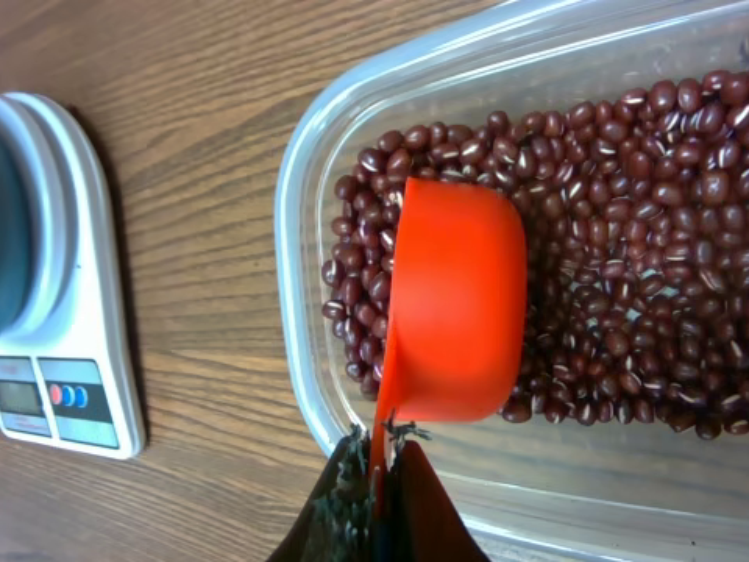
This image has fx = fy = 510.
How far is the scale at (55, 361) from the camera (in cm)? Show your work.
Real span ≈ 21.5 cm
Opposite edges: (15, 93), (69, 448)
Apparent span = √((69 − 15)² + (448 − 93)²) = 359 px
Distance from the camera = focal length × real span / apparent span = 510 × 21.5 / 359 = 30.5 cm
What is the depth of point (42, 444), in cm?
36.3
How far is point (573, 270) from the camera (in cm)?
14.6
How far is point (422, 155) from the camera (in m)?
0.137
